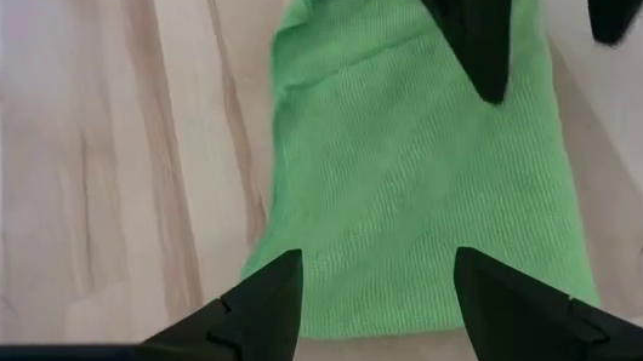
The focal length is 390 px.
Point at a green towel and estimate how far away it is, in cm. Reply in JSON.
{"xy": [420, 171], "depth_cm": 21.2}
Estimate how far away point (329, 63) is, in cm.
23.6
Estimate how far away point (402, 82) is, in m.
0.226
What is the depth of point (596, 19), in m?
0.173
